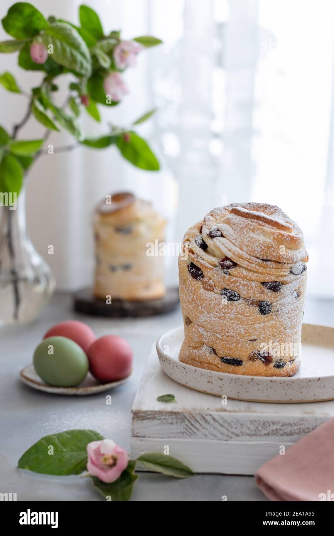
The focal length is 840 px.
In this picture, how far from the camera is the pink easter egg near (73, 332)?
approximately 856 mm

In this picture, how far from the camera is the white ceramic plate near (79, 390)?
approximately 810 mm

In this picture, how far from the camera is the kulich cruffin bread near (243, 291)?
approximately 684 mm

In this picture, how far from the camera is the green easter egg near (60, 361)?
approximately 798 mm

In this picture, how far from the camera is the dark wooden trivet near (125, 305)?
approximately 1118 mm

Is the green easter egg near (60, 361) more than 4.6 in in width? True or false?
false

